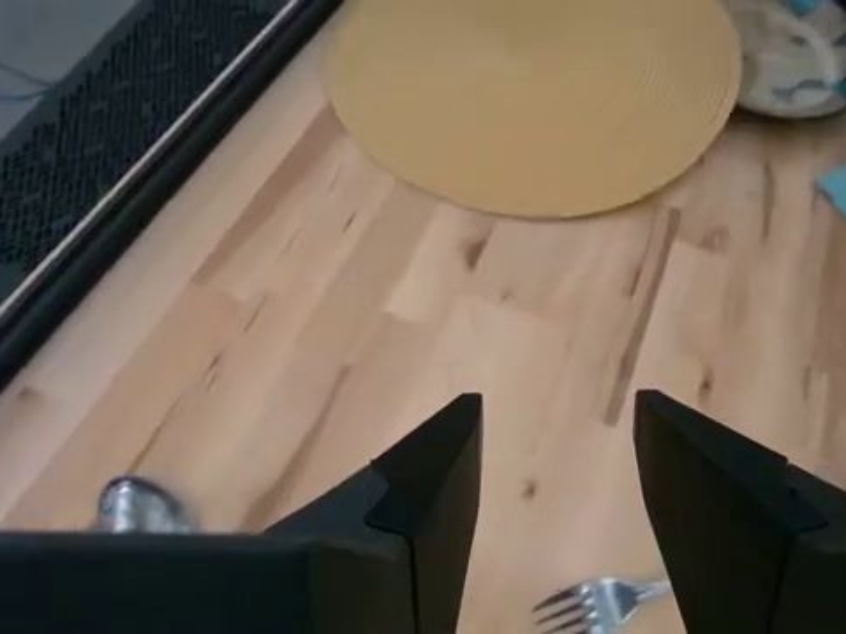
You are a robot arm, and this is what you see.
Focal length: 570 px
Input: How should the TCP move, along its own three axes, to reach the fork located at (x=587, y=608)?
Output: Go 34 millimetres to the right, 208 millimetres down and 152 millimetres forward.
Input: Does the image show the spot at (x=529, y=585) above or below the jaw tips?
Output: In the image, the spot at (x=529, y=585) is below the jaw tips.
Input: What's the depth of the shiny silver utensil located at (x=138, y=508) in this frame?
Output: It's about 304 millimetres away.
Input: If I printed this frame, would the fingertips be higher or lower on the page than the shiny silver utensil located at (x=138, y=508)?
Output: The fingertips are higher in the frame.
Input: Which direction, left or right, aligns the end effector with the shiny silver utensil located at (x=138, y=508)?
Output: Hmm, left.
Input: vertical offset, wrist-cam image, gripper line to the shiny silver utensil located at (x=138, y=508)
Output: Moving 142 millimetres down aligns it.
